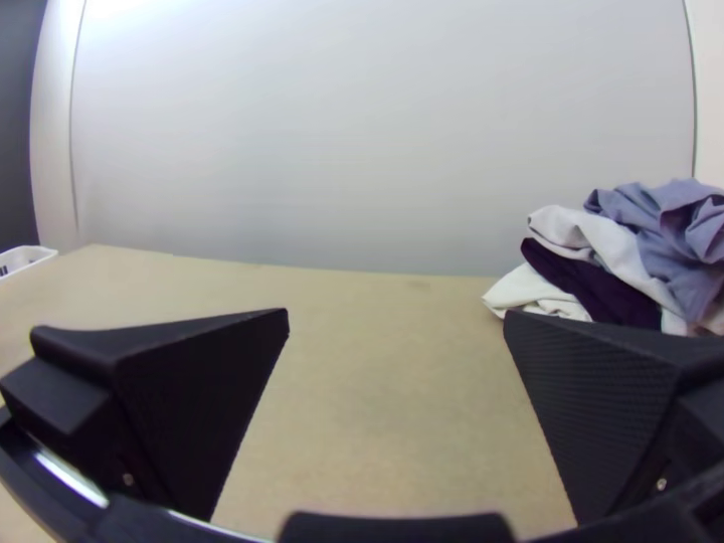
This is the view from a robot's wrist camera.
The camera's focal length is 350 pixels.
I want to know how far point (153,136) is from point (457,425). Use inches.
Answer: roughly 37.3 inches
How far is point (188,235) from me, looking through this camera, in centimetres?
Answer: 82.1 centimetres from the camera.
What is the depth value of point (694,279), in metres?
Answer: I'd estimate 0.160 metres.
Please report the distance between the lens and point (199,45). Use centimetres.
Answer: The camera is 64.5 centimetres from point (199,45).
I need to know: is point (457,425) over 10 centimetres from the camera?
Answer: Yes.
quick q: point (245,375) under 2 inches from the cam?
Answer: No.
